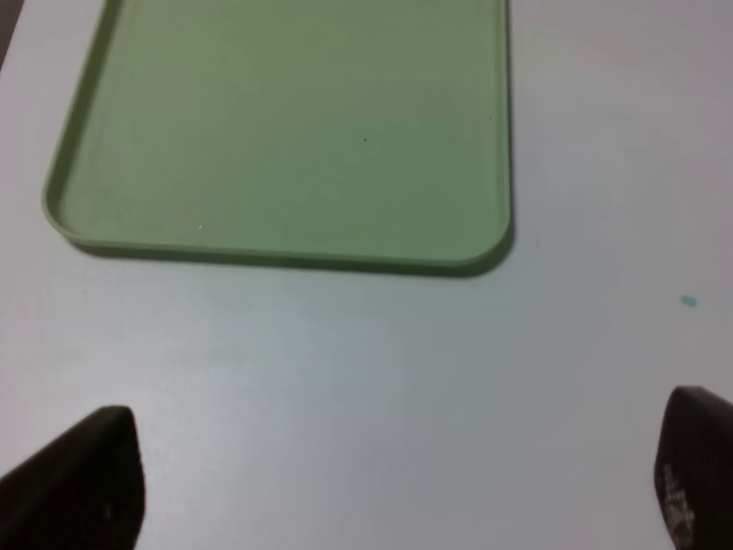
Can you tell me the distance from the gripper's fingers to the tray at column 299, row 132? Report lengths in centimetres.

The fingertips are 31.7 centimeters from the tray at column 299, row 132.

